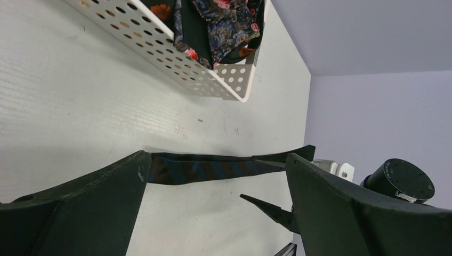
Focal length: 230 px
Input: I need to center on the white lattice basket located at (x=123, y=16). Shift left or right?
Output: The white lattice basket located at (x=123, y=16) lies to the gripper's left.
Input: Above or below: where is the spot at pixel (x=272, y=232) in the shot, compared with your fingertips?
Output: In the shot, the spot at pixel (x=272, y=232) is below the fingertips.
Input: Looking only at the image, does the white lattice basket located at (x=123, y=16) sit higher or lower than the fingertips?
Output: The white lattice basket located at (x=123, y=16) is higher in the image.
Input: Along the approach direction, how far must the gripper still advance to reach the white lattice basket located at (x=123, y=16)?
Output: Projected onto the approach axis, the distance from the fingertips to the white lattice basket located at (x=123, y=16) comes to 4.4 in.
